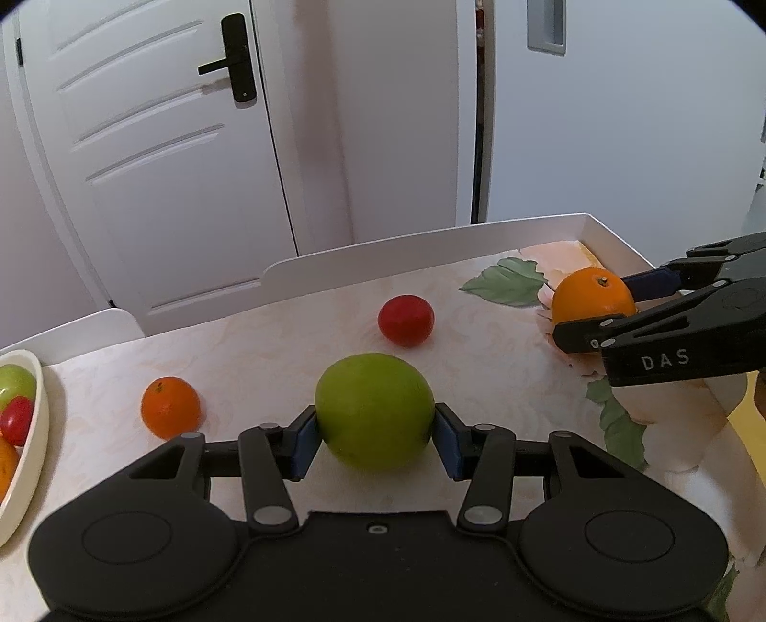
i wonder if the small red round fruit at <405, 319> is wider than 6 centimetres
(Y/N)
N
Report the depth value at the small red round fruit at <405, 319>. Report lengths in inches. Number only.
8.1
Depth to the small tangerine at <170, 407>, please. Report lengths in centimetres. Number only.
16.5
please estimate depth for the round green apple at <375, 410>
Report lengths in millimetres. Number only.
124
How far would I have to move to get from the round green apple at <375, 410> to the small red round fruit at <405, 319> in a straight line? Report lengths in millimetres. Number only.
90
